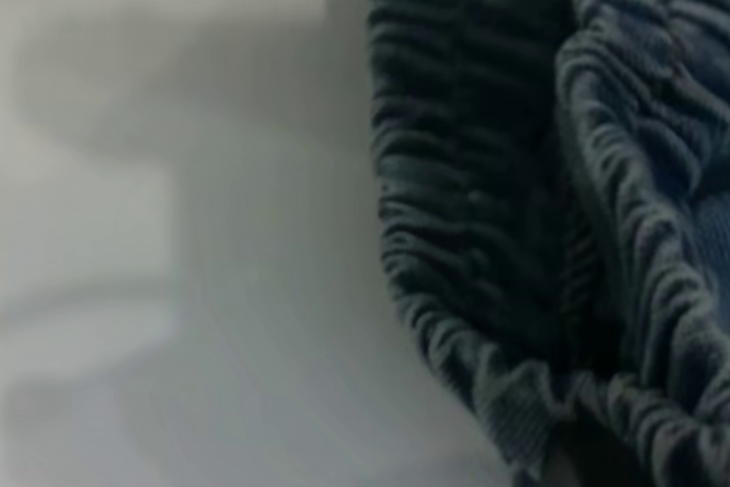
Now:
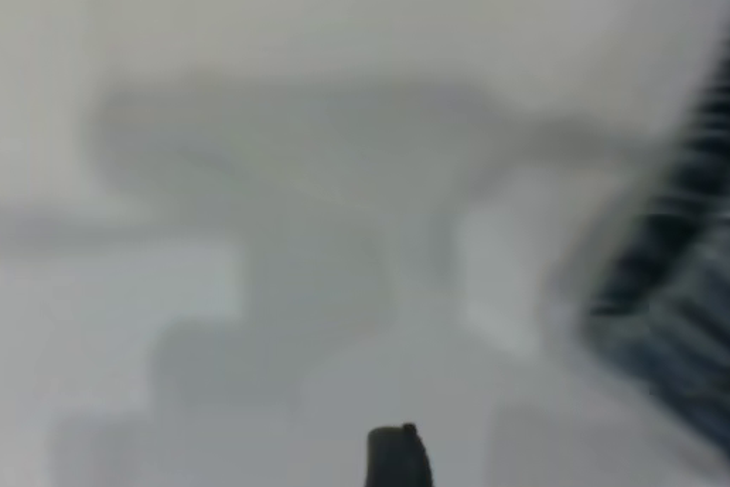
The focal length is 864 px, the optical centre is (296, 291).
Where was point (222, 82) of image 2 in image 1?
out of view
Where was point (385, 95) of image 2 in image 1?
out of view
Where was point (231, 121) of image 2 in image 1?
out of view
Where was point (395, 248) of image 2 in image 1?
out of view
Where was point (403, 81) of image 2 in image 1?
out of view
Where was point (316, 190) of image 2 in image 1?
out of view
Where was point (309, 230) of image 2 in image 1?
out of view
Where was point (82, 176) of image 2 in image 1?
out of view
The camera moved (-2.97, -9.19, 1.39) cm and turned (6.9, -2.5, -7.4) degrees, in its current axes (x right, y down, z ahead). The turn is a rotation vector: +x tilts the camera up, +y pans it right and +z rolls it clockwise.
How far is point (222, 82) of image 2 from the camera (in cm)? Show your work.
Same point in image 1: out of view, so can't triangulate
Depth by eye ≈ 28.4 cm
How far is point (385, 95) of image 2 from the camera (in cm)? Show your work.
Same point in image 1: out of view, so can't triangulate
Depth by eye ≈ 28.9 cm
